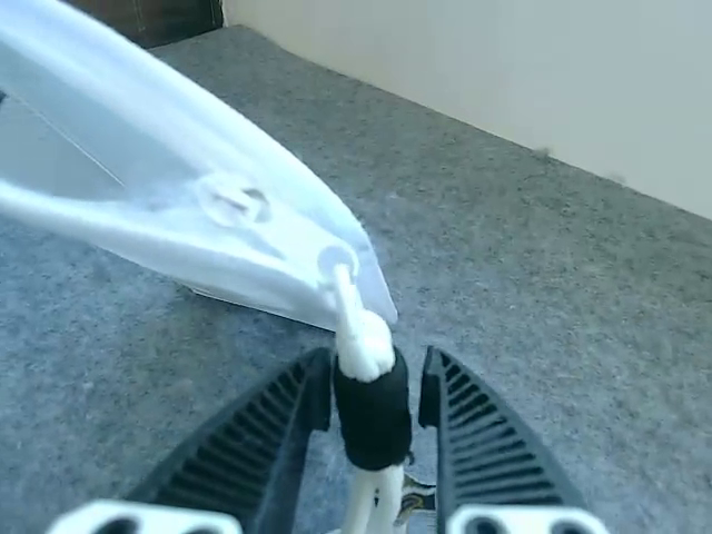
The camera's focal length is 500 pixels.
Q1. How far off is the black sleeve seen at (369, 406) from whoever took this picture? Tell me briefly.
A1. 11.7 centimeters, roughly.

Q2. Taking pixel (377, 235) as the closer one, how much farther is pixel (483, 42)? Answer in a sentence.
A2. That's about 9.3 centimeters.

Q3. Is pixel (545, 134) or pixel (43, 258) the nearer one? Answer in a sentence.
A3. It looks like pixel (43, 258) is nearer.

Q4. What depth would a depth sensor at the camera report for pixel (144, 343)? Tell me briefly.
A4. 27.1 centimeters, roughly.

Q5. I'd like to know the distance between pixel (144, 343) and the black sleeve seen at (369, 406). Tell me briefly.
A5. Best guess: 19.6 centimeters.

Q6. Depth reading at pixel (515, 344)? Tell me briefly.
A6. Looks like 28.3 centimeters.

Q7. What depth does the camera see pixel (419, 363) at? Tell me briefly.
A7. Looks like 26.9 centimeters.

